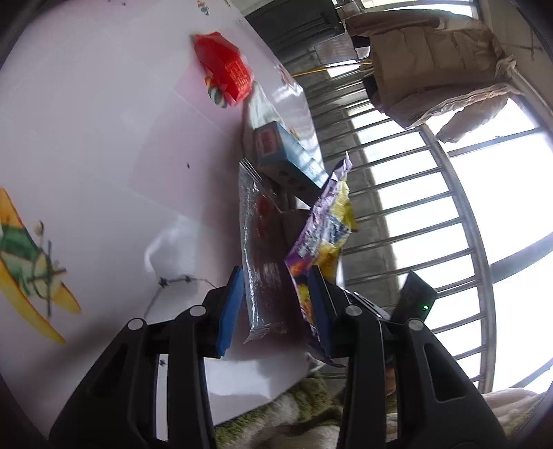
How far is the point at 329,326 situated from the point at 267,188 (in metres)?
0.167

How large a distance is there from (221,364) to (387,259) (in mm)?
1024

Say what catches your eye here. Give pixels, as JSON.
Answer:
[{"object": "clear wrapper", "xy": [259, 249]}]

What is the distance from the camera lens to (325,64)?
1194 millimetres

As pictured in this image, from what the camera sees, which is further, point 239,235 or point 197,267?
point 239,235

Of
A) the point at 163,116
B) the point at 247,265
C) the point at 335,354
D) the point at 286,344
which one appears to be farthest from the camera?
the point at 286,344

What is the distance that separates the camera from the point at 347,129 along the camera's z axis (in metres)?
1.308

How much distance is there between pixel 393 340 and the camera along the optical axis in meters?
0.061

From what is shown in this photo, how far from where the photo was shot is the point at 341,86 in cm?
148.4

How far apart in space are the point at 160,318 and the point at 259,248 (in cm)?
10.2

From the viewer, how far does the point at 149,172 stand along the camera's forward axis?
102 mm

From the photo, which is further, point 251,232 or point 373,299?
point 373,299

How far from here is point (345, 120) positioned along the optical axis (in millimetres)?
1341

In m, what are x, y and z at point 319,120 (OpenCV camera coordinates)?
(0.320, -0.760, 1.470)

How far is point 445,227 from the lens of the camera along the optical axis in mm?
782

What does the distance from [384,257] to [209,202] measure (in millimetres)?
1019

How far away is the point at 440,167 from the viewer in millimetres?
847

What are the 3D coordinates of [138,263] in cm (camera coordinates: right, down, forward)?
(-6.7, 2.1, 8.5)
